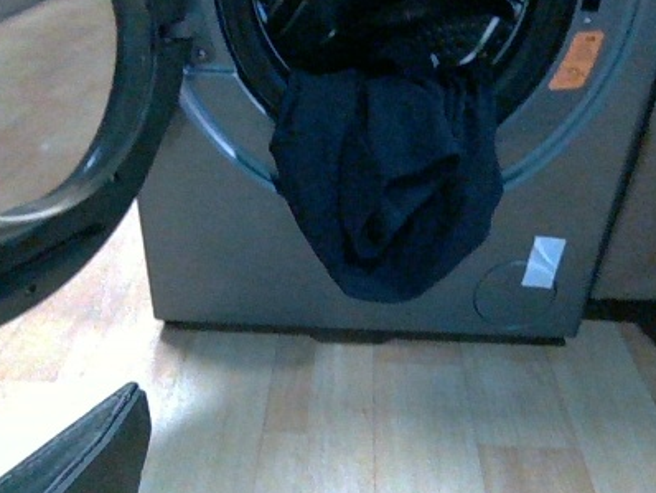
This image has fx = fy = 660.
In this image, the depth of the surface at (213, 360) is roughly 919 mm.
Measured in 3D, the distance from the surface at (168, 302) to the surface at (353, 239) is 319 mm.
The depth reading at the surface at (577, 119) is 792 mm.
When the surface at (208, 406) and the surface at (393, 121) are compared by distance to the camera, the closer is the surface at (393, 121).
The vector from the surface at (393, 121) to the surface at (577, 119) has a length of 235 mm.
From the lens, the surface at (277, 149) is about 771 mm away.
